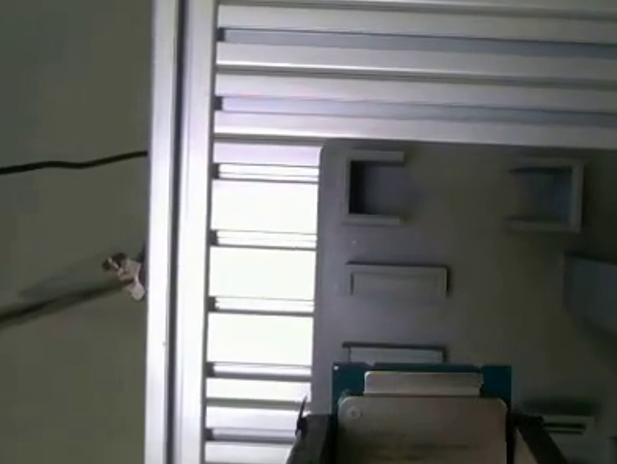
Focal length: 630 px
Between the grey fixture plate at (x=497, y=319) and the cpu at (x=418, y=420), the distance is 219 mm.
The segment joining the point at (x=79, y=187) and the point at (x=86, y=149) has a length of 75 mm.
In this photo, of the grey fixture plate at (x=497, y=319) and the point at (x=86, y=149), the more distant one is the point at (x=86, y=149).
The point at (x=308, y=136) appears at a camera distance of 370 mm.
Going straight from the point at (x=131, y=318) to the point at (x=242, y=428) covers 928 mm.
